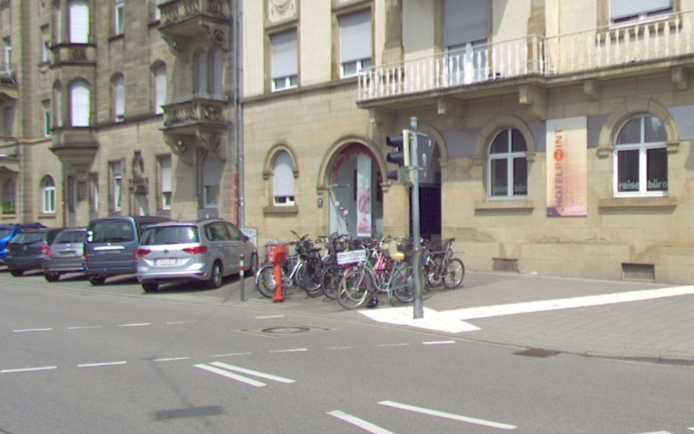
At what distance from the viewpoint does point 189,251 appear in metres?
17.7

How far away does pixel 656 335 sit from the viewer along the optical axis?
9737 millimetres

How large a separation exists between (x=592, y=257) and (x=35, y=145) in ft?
107

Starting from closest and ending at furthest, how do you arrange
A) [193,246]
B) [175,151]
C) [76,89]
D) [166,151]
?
[193,246]
[175,151]
[166,151]
[76,89]

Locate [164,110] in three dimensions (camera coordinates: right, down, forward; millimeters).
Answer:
(-6520, -3778, 28577)

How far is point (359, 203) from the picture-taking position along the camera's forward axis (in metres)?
22.6

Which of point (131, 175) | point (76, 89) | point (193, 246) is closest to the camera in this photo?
point (193, 246)

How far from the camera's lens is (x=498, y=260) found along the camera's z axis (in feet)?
59.5

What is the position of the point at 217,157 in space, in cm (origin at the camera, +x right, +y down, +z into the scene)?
(-443, -203, 2717)

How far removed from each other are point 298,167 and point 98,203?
14.4 m

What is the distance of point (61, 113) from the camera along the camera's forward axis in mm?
35928

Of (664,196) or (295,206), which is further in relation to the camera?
(295,206)

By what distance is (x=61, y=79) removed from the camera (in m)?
35.6

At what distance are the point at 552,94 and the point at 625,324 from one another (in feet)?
24.9

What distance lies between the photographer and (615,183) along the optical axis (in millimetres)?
15808

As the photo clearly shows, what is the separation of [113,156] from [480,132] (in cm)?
2037

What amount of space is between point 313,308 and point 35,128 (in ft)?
101

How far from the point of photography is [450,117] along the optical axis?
18687 millimetres

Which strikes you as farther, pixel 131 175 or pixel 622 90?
pixel 131 175

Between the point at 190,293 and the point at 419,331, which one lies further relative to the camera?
the point at 190,293

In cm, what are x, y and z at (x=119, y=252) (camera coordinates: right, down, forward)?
(-575, 89, 2029)

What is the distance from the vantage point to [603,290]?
14.4 meters

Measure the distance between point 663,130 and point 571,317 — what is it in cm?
569
